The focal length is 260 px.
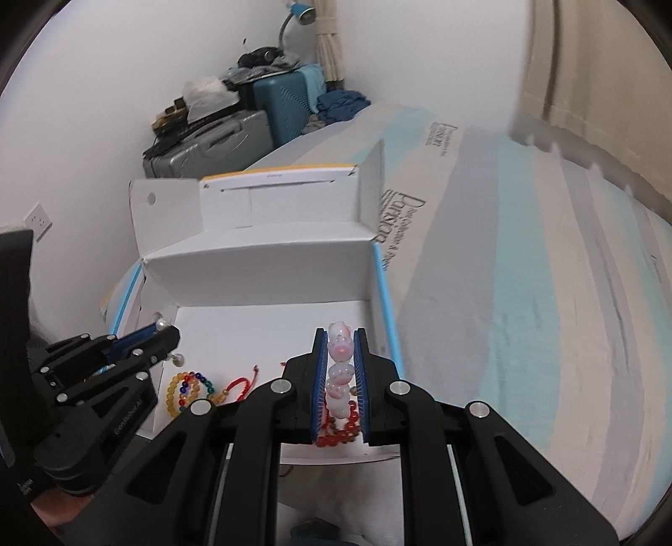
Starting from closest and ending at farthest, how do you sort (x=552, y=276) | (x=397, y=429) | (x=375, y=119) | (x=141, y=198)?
(x=397, y=429) → (x=141, y=198) → (x=552, y=276) → (x=375, y=119)

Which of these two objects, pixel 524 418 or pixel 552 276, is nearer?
pixel 524 418

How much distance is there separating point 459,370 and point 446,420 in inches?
11.31

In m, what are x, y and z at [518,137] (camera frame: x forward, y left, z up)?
(0.849, -0.786, 0.611)

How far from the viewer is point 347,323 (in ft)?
1.188

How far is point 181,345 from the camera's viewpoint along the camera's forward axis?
0.337 metres

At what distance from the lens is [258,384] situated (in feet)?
0.998

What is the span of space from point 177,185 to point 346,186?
33.3cm

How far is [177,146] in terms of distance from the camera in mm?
613

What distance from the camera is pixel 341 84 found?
1.042 metres

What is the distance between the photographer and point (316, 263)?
0.326m

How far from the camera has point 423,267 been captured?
42.9cm

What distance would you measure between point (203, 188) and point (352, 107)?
0.811m

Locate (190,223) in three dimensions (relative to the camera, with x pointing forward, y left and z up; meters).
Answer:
(0.447, 0.306, 0.101)

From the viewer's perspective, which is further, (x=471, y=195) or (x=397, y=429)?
(x=471, y=195)

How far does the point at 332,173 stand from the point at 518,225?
44.9cm

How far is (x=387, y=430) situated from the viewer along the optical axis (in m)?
0.060
